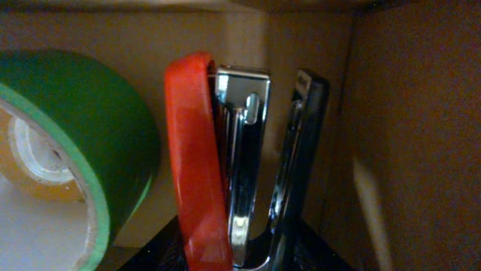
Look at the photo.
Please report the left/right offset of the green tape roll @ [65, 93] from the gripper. left: 56 mm
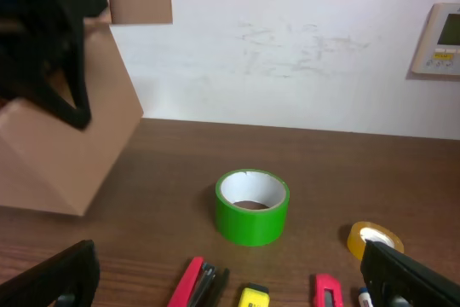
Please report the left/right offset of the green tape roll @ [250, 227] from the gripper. right: 19 mm
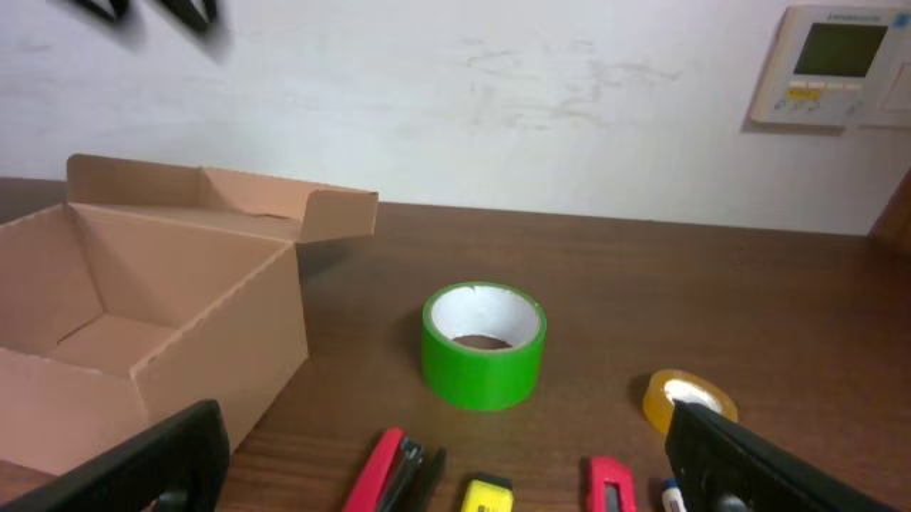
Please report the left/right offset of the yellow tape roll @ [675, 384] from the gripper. right: 158 mm
